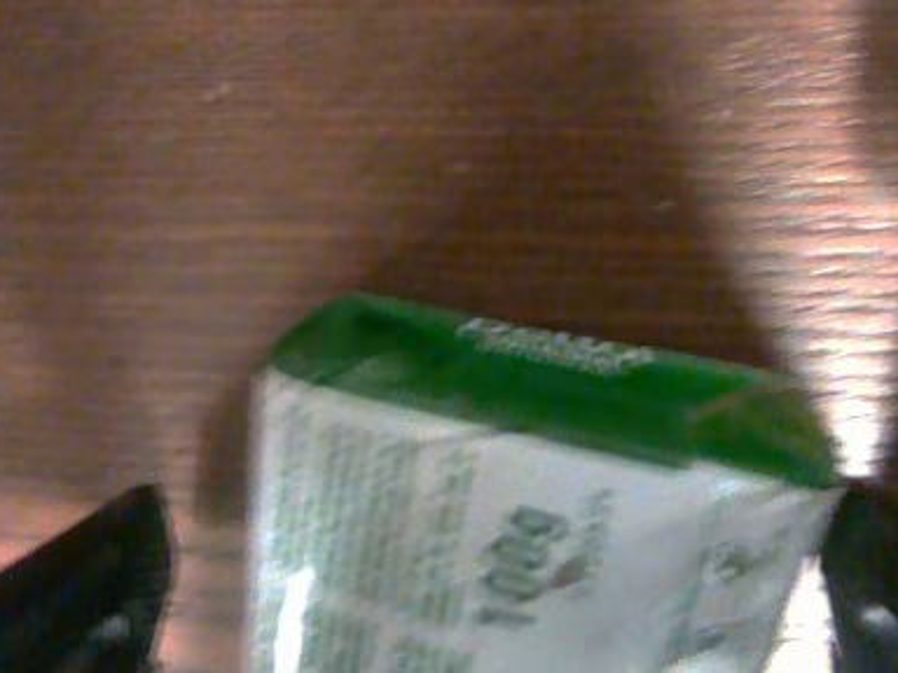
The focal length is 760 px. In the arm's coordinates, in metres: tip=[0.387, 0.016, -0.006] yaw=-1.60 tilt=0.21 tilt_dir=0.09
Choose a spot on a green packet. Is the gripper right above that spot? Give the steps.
Green packet: at (543, 496)
Where the gripper would land: (464, 527)
Error right in the image ≈ 0.007 m
Error up in the image ≈ 0.018 m
Image right, in the arm's axes = (cos(yaw), sin(yaw)) = (cos(-1.60), sin(-1.60)) = (-0.029, -1.000)
Image up, in the arm's axes = (-sin(yaw), cos(yaw)) = (1.000, -0.029)
Move = error right · image right + error up · image up = 0.007 · (-0.029, -1.000) + 0.018 · (1.000, -0.029) = (0.018, -0.008) m
Target = tip + move = (0.387, 0.016) + (0.018, -0.008) = (0.405, 0.008) m
Length of the move = √(0.018² + (-0.008)²) = 0.01970 m
Lined up (within 0.02 m)? 0.01970 < 0.02, so yes
